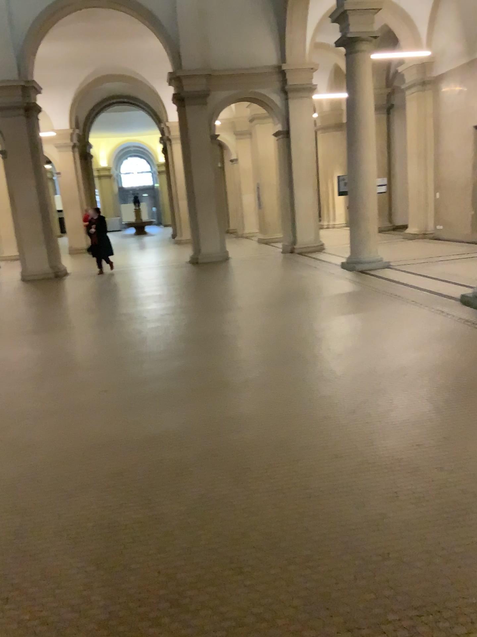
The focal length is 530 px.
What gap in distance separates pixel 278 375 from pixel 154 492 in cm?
195

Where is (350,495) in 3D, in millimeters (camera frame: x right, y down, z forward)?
(584, 948, 2740)

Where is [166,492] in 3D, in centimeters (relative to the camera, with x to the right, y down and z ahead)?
(-39, 99, 291)

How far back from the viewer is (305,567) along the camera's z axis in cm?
224

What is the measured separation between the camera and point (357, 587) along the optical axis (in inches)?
82.8

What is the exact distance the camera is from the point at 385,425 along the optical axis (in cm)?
353

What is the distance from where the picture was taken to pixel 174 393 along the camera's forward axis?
14.5 feet

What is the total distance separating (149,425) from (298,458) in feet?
3.92

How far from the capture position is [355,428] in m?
3.53

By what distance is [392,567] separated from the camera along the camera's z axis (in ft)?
7.20

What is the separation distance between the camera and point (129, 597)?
2154 mm

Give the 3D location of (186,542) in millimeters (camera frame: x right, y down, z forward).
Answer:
(-238, 1074, 2467)

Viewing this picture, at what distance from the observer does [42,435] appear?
12.5 ft

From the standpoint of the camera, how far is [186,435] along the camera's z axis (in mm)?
3623

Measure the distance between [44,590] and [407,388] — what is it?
2.91 metres

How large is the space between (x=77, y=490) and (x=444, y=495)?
78.6 inches

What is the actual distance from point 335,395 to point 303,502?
4.93ft
